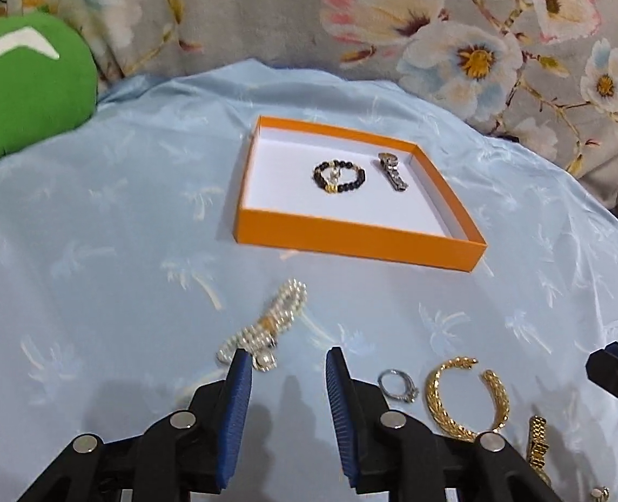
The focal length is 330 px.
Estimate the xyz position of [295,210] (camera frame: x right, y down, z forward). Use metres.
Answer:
(-0.011, -0.035, 0.287)

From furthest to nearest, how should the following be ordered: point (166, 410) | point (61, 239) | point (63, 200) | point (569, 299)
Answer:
point (569, 299)
point (63, 200)
point (61, 239)
point (166, 410)

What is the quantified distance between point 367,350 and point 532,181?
0.439 m

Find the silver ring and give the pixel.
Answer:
(398,385)

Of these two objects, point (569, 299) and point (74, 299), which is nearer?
point (74, 299)

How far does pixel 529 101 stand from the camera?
0.472m

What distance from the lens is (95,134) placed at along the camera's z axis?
0.318 metres

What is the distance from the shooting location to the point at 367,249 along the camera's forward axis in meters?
0.249

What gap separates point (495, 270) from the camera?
285 mm

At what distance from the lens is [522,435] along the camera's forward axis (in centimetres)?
15.7

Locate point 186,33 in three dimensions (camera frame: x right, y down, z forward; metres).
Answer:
(-0.178, -0.335, 0.402)

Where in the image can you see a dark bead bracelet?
[338,178]

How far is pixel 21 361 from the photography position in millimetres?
127

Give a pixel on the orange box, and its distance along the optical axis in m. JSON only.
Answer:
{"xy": [357, 239], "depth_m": 0.243}

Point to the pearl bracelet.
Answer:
[265, 327]

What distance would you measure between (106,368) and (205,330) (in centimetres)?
6.1

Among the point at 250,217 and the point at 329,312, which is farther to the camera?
the point at 250,217

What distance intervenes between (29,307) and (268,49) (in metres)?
0.467

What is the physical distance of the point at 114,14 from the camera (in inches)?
13.69

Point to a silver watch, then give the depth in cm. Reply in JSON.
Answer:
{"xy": [391, 170], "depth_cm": 37.3}

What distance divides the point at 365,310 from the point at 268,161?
0.206m

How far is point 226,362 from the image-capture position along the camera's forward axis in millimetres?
165
